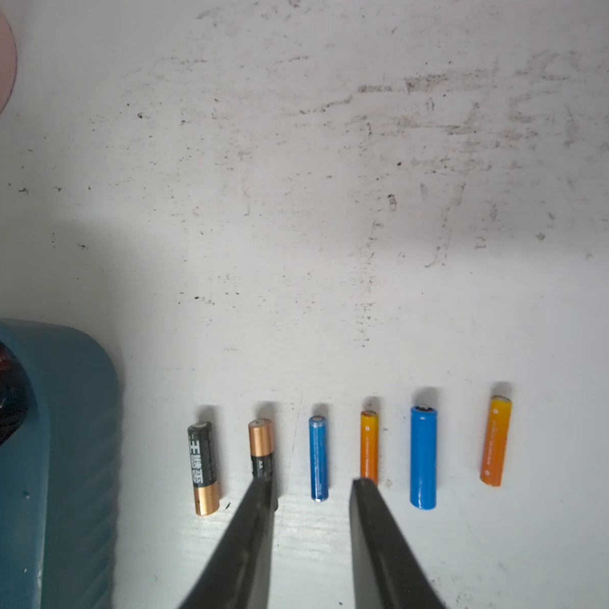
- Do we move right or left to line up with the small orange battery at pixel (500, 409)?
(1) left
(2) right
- 2
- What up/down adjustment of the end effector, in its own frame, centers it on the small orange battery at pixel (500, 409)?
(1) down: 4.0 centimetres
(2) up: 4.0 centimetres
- 1
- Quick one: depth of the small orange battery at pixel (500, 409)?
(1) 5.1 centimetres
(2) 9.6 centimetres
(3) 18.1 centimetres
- 3
